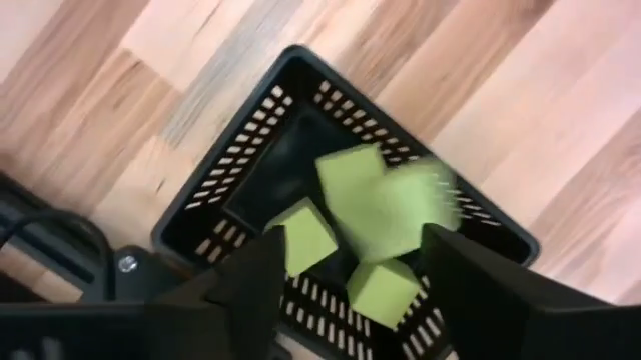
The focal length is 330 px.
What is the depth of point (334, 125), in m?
0.194
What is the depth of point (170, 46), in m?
0.184
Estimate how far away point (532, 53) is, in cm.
19.6
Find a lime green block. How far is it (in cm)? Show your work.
Location: (384, 286)
Edges: (353, 274), (410, 302)
Span in the image = √((410 − 353)² + (302 − 274)²) = 64 px
True span ≈ 3.6 cm
Depth = focal length × true span ÷ span in the image = 330 × 3.6 ÷ 64 = 18.6 cm
